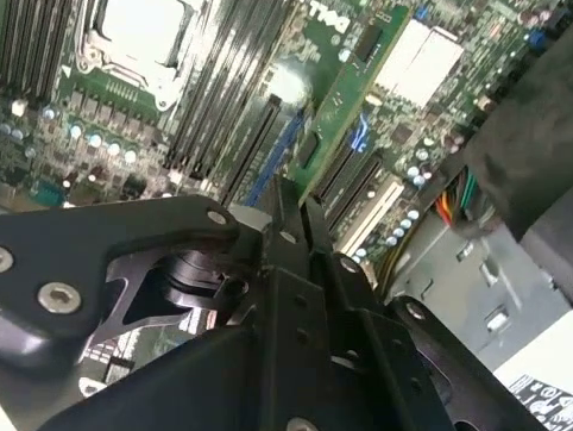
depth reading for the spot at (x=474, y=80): 0.31 m
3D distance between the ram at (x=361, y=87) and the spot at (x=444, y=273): 0.20 m
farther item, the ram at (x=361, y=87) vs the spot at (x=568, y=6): The spot at (x=568, y=6)
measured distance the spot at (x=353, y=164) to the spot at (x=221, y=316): 0.24 m
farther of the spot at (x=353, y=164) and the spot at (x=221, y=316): The spot at (x=353, y=164)
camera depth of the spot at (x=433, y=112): 0.32 m
